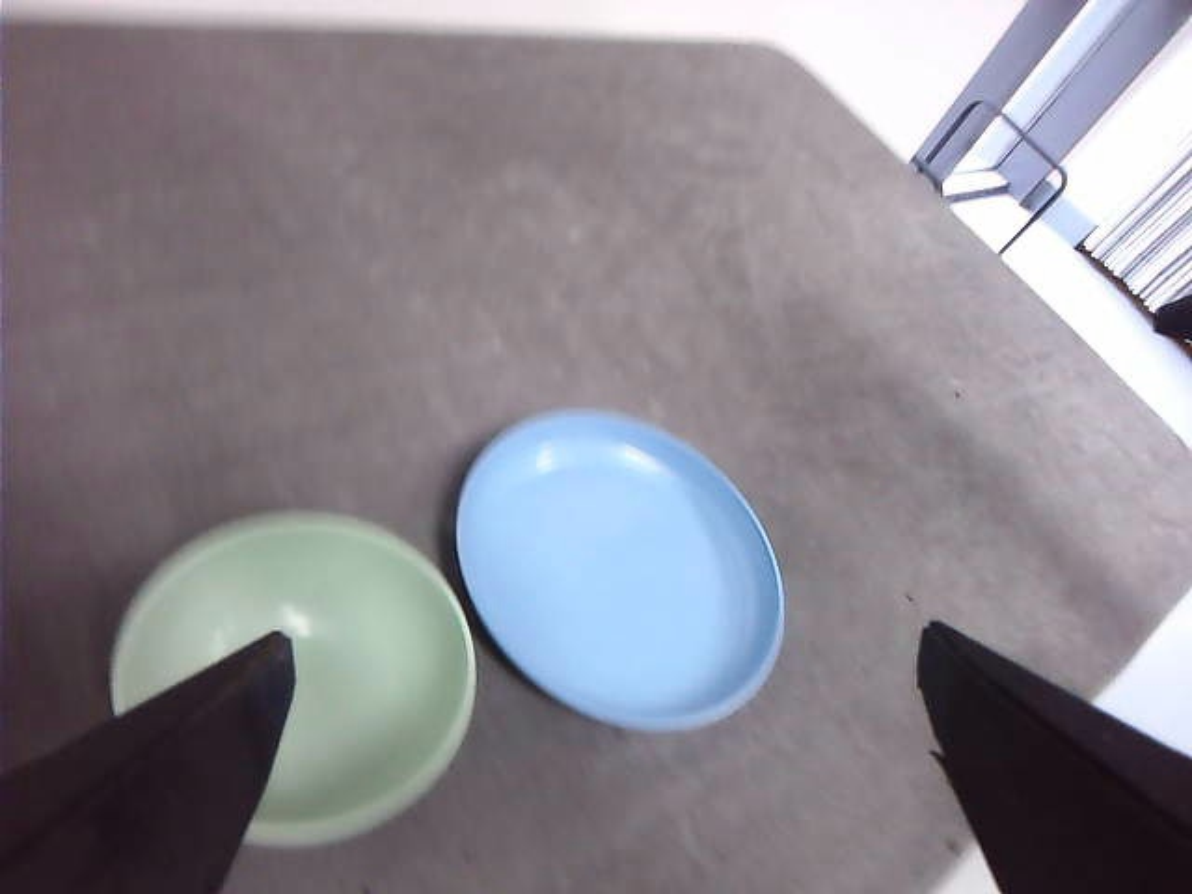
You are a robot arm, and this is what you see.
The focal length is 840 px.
<question>In this gripper camera view, is the blue plate @ (619, 563) narrow enough to fit between fingers that open to 0.3 meters? Yes or no?</question>
<answer>Yes</answer>
<question>Which way must the green bowl @ (369, 615) move to reach the blue plate @ (619, 563), left or right?</question>
<answer>Right</answer>
